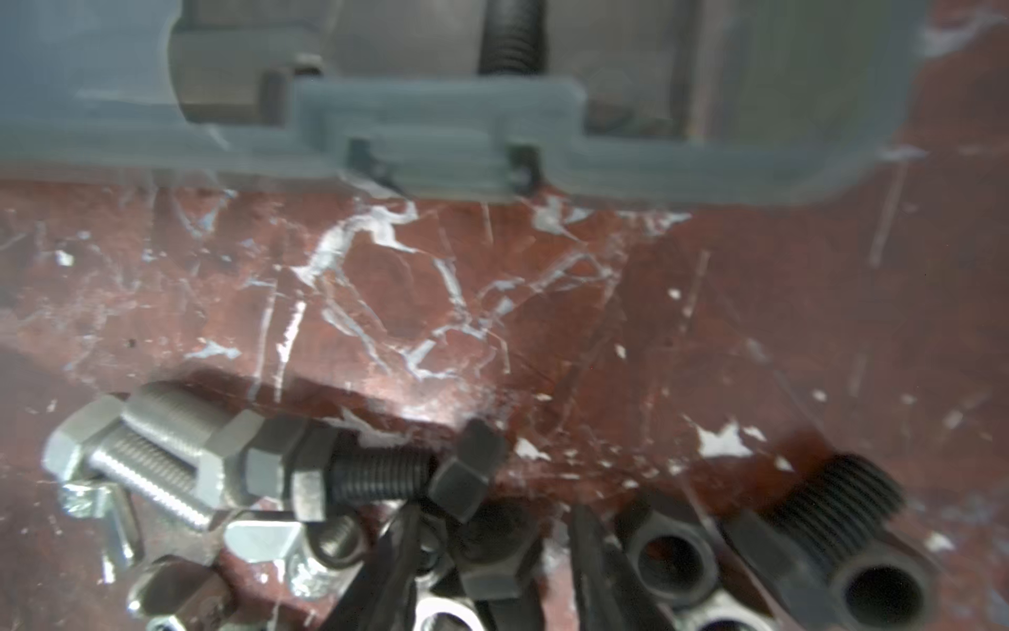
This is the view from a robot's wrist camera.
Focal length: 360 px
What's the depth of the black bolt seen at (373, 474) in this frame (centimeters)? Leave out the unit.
9.6

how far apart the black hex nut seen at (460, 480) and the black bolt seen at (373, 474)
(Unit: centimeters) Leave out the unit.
2.8

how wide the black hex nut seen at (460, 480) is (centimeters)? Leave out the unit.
1.1

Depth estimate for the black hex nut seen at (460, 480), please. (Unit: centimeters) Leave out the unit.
8.3

